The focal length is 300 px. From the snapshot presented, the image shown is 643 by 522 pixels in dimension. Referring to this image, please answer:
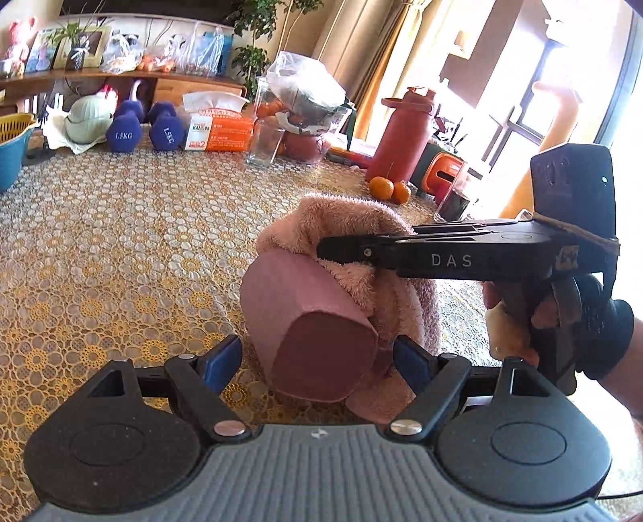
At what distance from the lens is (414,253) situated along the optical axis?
145 millimetres

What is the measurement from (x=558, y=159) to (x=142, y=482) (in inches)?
8.83

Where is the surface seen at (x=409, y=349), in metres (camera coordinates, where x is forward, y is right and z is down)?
(0.119, 0.038, 0.035)

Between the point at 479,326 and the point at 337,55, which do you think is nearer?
the point at 479,326

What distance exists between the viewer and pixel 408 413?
66mm

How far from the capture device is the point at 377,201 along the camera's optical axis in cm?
59.0

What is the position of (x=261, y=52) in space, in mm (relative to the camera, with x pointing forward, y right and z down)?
(1444, -340, -1292)

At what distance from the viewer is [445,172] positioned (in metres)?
0.70

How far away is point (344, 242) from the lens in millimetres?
176

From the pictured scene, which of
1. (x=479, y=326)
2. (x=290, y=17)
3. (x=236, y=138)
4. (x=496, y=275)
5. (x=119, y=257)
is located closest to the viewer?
(x=496, y=275)

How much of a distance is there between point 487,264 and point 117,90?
183.7 centimetres

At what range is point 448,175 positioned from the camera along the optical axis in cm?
70.9

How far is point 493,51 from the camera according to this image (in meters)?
1.67

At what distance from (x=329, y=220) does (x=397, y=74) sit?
5.654 ft

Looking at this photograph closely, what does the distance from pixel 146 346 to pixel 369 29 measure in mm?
1911

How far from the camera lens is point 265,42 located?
4.616 feet

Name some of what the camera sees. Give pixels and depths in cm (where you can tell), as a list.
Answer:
- glass [265, 141]
- tissue box [219, 129]: 47.3 cm
- back stand blue dumbbells [125, 133]: 36.5 cm
- pink container [318, 341]
- table [121, 241]: 25.1 cm
- red bottle [402, 137]: 58.5 cm

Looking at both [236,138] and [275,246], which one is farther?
[236,138]
